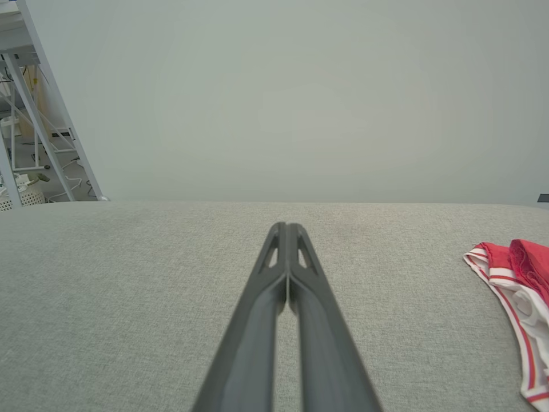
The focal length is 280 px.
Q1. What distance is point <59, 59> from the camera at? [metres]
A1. Approximately 0.674 metres.

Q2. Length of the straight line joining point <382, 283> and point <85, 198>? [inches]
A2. Approximately 67.0 inches.

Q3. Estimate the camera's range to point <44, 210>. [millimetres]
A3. 543 millimetres from the camera.

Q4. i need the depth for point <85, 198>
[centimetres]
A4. Estimated at 153.8 centimetres.

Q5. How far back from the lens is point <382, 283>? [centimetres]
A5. 28.6 centimetres or so.

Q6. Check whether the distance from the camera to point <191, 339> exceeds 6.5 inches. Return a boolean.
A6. True

